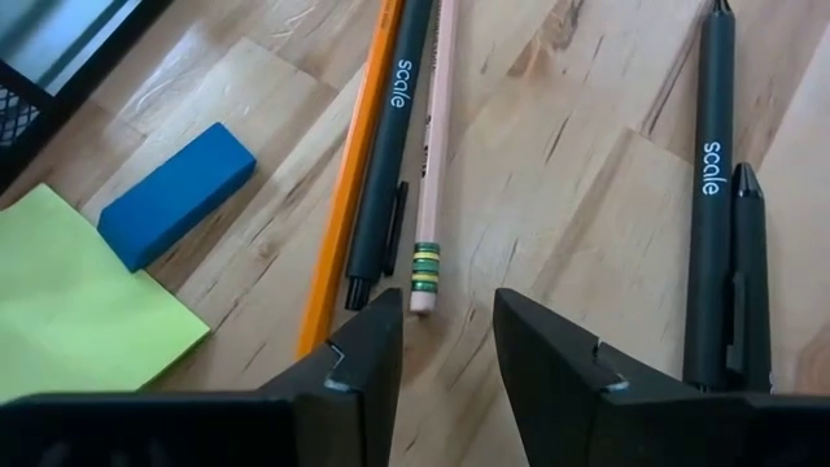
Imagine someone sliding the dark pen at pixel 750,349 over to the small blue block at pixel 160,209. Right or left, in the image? Left.
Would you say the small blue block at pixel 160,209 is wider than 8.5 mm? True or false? True.
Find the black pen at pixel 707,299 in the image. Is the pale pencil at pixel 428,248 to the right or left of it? Left.
